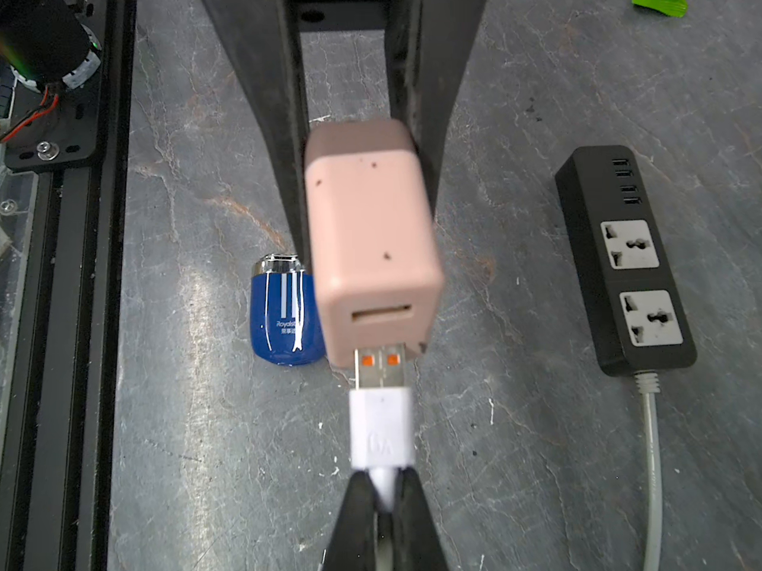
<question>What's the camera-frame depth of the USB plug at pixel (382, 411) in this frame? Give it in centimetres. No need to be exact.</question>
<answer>Around 9 cm.</answer>
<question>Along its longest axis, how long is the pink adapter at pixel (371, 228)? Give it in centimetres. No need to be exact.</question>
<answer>Around 5 cm.</answer>
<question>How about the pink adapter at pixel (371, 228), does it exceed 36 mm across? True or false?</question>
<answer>False.</answer>
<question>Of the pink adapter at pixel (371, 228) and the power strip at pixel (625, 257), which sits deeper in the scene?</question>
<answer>The power strip.</answer>
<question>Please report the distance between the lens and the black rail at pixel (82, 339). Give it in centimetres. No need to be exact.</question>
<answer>Around 28 cm.</answer>
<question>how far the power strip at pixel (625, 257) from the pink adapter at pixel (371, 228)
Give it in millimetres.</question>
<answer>Around 262 mm.</answer>
